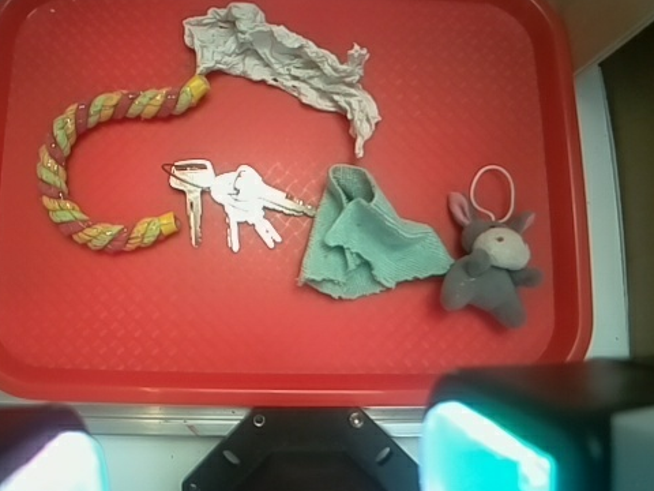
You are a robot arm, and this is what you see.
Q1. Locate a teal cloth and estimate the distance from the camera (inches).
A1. (x=369, y=237), 11.2 inches

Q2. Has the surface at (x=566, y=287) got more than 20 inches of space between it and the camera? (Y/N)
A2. N

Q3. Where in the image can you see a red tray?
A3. (x=273, y=352)

